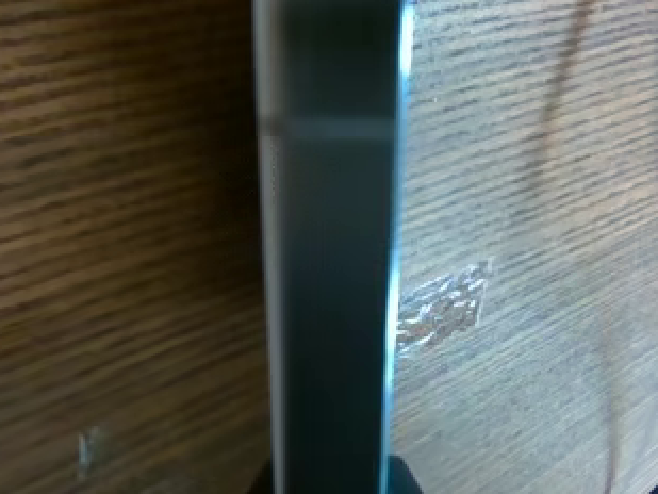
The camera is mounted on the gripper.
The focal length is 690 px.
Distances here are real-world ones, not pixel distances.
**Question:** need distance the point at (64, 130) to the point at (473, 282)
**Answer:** Estimated: 9.5 centimeters.

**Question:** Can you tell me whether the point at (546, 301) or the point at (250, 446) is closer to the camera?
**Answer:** That's the point at (250, 446).

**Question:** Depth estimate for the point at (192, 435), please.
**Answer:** About 11.8 centimeters.

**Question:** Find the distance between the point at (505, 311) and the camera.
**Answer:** 16.4 centimeters from the camera.

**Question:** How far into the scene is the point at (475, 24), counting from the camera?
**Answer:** Approximately 12.2 centimeters.

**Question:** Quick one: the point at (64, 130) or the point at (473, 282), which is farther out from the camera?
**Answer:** the point at (473, 282)

